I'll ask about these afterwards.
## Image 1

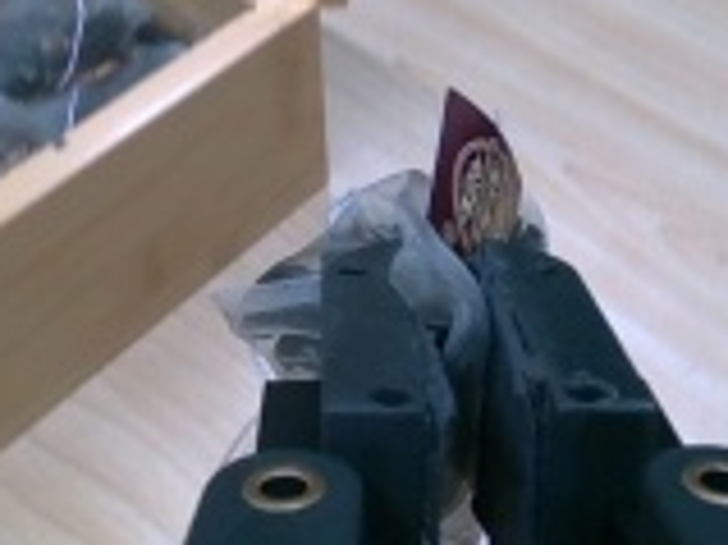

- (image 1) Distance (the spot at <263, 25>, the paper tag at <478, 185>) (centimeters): 15.3
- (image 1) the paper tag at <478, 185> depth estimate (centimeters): 12.7
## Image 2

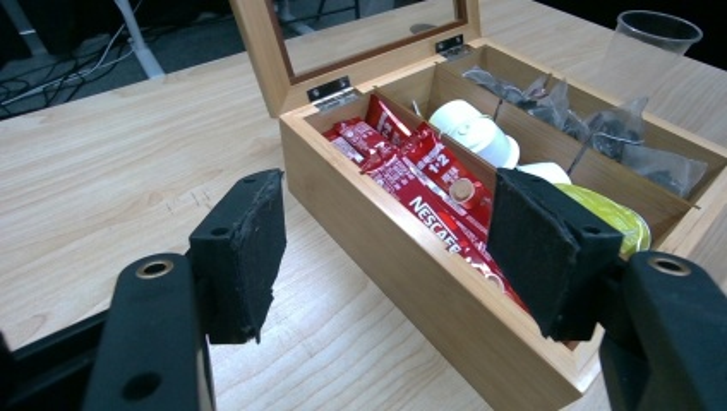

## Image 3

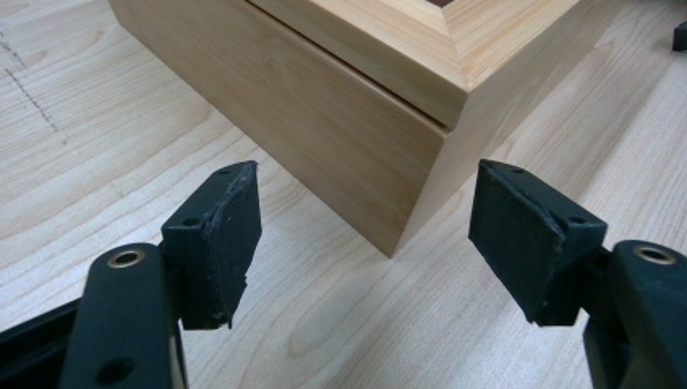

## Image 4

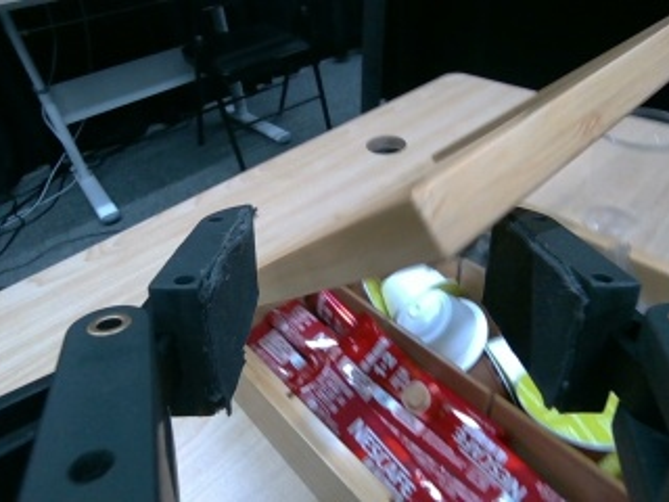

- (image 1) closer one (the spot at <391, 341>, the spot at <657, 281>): spot at <391, 341>
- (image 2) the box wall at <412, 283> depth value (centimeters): 21.1
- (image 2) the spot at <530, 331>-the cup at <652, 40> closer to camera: spot at <530, 331>
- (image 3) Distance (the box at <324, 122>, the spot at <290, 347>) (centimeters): 7.9
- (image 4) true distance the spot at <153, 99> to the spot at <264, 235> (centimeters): 200.4
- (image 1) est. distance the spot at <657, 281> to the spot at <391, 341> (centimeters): 23.4
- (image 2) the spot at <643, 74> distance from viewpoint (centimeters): 37.2
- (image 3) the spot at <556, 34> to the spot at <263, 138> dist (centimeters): 12.2
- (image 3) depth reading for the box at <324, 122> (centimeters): 11.9
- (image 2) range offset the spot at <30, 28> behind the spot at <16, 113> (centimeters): 21.9
